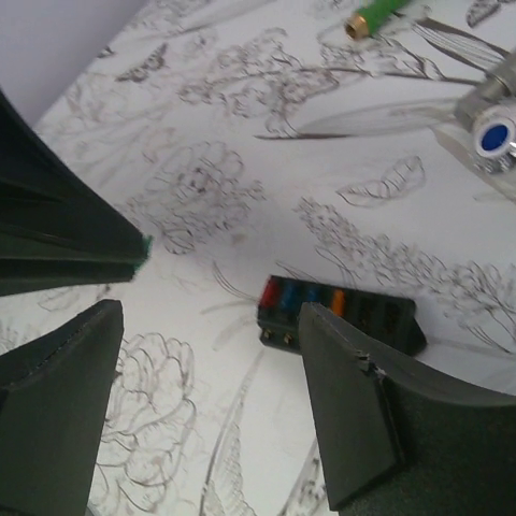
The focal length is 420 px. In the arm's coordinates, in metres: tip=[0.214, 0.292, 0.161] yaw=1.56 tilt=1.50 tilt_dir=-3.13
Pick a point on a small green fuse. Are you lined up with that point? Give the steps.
Small green fuse: pixel (367, 20)
Spot straight below the gripper: (309, 420)
Offset right in the image ≈ 0.113 m
Offset up in the image ≈ 0.352 m
Image right, in the arm's axes = (cos(yaw), sin(yaw)) = (cos(1.56), sin(1.56)) = (0.011, 1.000)
Image up, in the arm's axes = (-sin(yaw), cos(yaw)) = (-1.000, 0.011)
Move = offset right × image right + offset up × image up = 0.113 × (0.011, 1.000) + 0.352 × (-1.000, 0.011) = (-0.351, 0.117) m
Target = tip + move = (0.214, 0.292) + (-0.351, 0.117) = (-0.137, 0.409) m
Distance to move = √((-0.351)² + 0.117²) = 0.370 m
Lined up (within 0.02 m)? 0.370 ≥ 0.02, so no
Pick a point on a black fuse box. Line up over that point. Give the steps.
Black fuse box: pixel (381, 316)
Spot straight below the gripper: (309, 420)
Offset right in the image ≈ 0.057 m
Offset up in the image ≈ 0.047 m
Image right, in the arm's axes = (cos(yaw), sin(yaw)) = (cos(1.56), sin(1.56)) = (0.011, 1.000)
Image up, in the arm's axes = (-sin(yaw), cos(yaw)) = (-1.000, 0.011)
Move = offset right × image right + offset up × image up = 0.057 × (0.011, 1.000) + 0.047 × (-1.000, 0.011) = (-0.046, 0.058) m
Target = tip + move = (0.214, 0.292) + (-0.046, 0.058) = (0.168, 0.350) m
Distance to move = √((-0.046)² + 0.058²) = 0.074 m
Lined up before the move (within 0.02 m)? 0.074 ≥ 0.02, so no
